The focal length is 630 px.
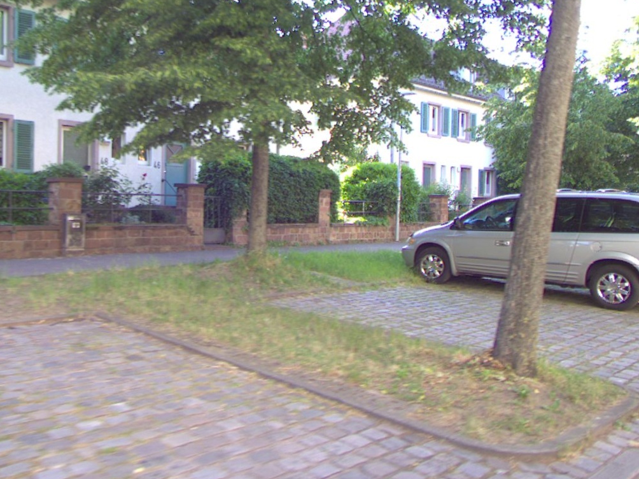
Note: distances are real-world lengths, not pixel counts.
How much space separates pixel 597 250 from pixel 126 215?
952 centimetres

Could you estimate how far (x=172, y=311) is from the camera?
7.15m

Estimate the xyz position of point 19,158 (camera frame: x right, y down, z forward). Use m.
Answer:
(-7.66, -2.01, 15.12)

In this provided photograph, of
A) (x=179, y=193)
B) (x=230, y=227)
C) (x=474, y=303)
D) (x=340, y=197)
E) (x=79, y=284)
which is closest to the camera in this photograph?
(x=79, y=284)

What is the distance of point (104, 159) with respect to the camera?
14.1 m

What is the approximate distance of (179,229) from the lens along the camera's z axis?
14.5 meters

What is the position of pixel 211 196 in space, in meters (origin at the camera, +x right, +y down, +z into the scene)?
(-2.79, -1.07, 16.06)

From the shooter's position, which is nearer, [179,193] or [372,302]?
[372,302]

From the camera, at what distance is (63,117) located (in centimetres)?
1607

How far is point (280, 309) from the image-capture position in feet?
25.7

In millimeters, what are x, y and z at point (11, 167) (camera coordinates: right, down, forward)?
(-7852, -1755, 15039)

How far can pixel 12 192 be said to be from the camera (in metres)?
12.0

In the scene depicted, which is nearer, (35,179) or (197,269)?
(197,269)

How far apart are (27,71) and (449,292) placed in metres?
7.92

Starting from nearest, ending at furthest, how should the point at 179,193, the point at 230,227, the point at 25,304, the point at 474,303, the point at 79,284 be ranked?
the point at 25,304, the point at 79,284, the point at 474,303, the point at 179,193, the point at 230,227

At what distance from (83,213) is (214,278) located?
19.3 ft

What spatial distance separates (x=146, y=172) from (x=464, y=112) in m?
19.7

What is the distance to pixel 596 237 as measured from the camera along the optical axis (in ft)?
35.0

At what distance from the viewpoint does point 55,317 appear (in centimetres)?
671

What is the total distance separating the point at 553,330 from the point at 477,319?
2.88ft

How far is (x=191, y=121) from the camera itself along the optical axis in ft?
30.0

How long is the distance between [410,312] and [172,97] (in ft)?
14.3

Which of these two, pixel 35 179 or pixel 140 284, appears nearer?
pixel 140 284
